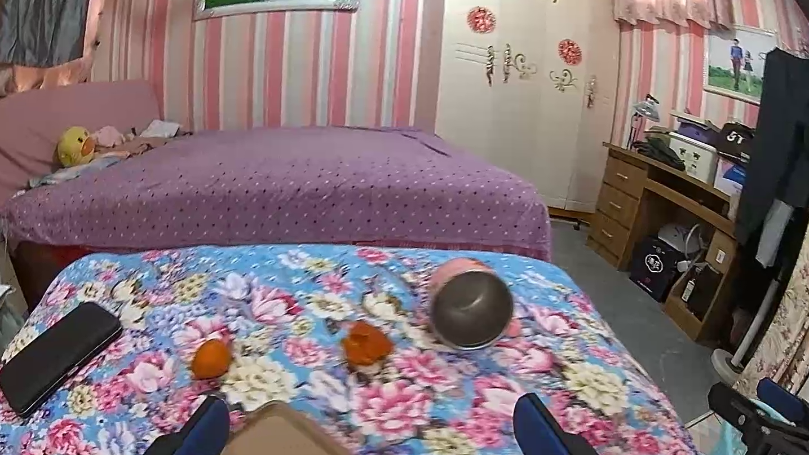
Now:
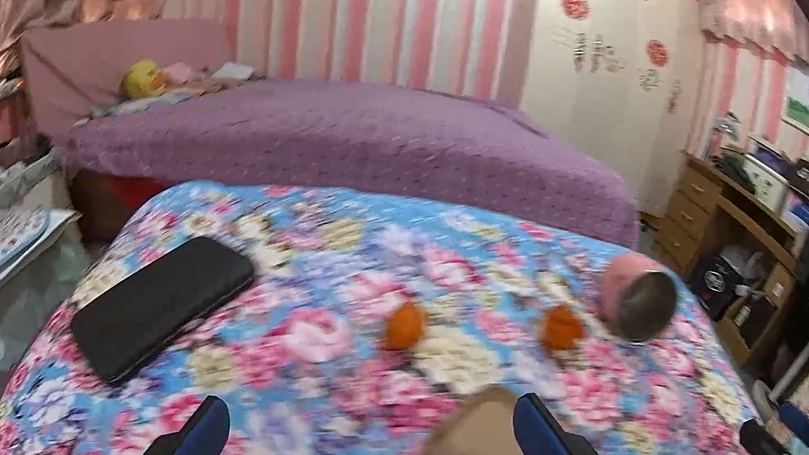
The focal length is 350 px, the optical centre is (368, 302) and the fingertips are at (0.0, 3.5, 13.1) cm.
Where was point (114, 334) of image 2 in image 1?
[25, 380]
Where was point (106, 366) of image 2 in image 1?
[18, 402]
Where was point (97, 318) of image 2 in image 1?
[14, 370]
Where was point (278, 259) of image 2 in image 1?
[138, 315]
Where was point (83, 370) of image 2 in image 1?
[6, 408]
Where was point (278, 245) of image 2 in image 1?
[141, 303]
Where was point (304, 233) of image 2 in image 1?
[162, 291]
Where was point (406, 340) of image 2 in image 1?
[209, 370]
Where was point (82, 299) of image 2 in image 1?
[7, 358]
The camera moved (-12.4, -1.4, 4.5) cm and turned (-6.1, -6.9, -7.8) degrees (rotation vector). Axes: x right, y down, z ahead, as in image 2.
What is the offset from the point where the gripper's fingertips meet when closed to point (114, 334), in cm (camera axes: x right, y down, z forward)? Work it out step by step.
In image 1: (25, 380)
Lens distortion: too large to triangulate
Depth ≈ 19.2 cm
Right of the camera ≈ -17.4 cm
Down from the camera ≈ 2.2 cm
Offset = (right, down, depth) - fingertips = (-17.4, 2.2, 19.2) - (0.0, 3.5, 13.1) = (-17.4, -1.3, 6.1) cm
Between the fingers? no
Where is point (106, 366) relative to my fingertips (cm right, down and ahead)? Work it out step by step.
In image 1: (18, 402)
Lens distortion: too large to triangulate
Depth ≈ 17.4 cm
Right of the camera ≈ -16.8 cm
Down from the camera ≈ 4.1 cm
Offset = (right, down, depth) - fingertips = (-16.8, 4.1, 17.4) - (0.0, 3.5, 13.1) = (-16.8, 0.6, 4.3) cm
Between the fingers? no
